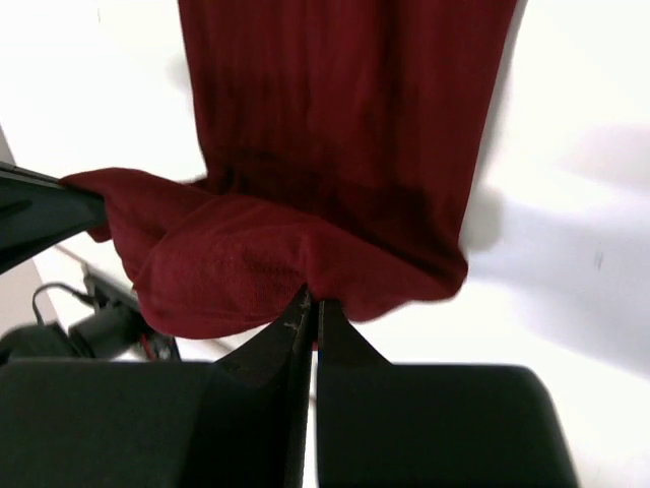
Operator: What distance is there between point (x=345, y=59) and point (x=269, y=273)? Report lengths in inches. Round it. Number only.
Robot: 4
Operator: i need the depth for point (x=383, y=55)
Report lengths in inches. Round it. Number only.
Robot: 7
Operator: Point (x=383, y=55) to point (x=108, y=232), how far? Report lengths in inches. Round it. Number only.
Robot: 7
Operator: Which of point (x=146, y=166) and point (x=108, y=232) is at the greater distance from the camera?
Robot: point (x=146, y=166)
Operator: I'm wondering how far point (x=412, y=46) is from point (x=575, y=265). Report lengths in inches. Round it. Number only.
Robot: 5
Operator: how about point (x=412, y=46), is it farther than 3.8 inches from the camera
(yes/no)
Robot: yes
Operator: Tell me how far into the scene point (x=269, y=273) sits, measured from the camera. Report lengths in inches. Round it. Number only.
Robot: 6
